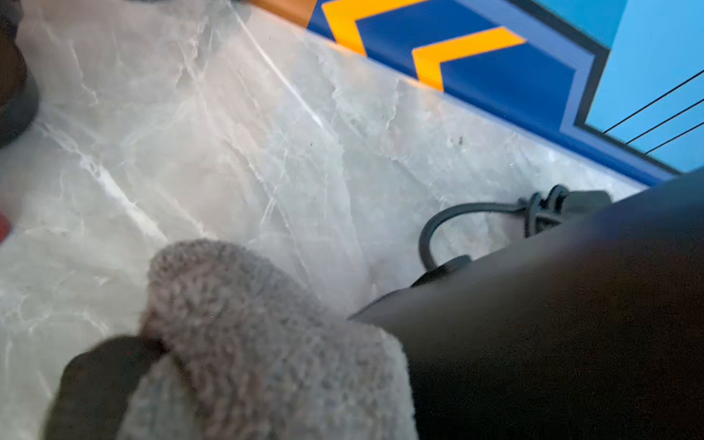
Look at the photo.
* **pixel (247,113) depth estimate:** 218 millimetres
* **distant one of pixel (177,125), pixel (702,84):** pixel (702,84)
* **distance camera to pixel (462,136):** 300 millimetres
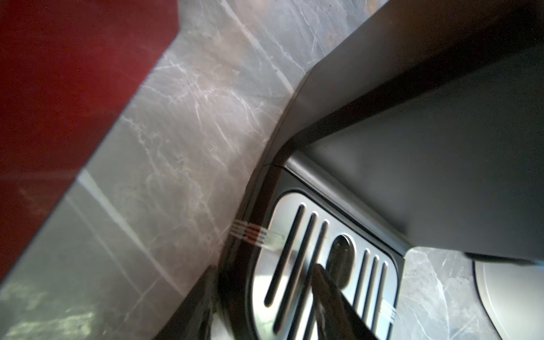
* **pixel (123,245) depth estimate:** 85 millimetres
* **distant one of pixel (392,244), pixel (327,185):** pixel (392,244)
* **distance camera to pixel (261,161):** 121 millimetres
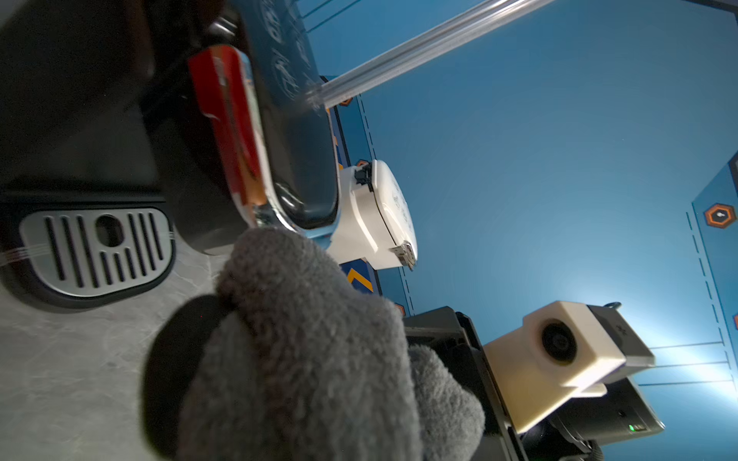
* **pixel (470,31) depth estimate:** 612 millimetres
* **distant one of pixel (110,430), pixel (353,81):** pixel (353,81)
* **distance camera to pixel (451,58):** 648 millimetres
